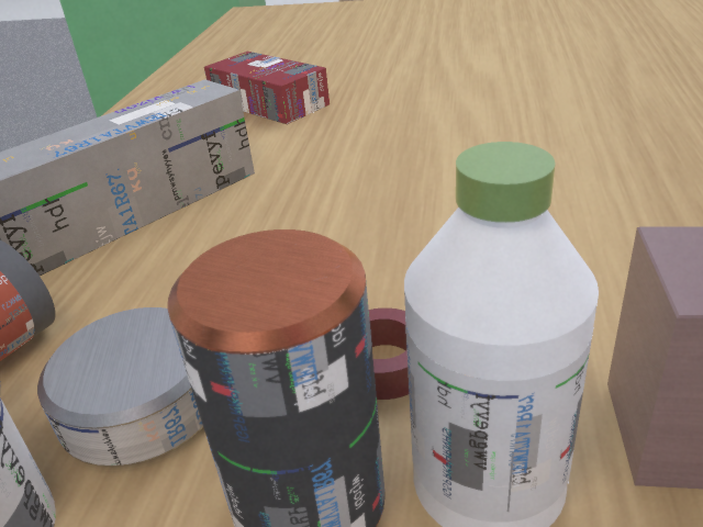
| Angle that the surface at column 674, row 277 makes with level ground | 0 deg |
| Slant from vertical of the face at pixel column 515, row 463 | 0 deg |
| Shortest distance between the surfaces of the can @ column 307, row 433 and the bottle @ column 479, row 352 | 0.5 inches |
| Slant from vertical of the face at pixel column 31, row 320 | 13 deg |
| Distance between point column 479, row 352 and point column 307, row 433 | 2.4 inches |
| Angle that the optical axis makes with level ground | 34 deg |
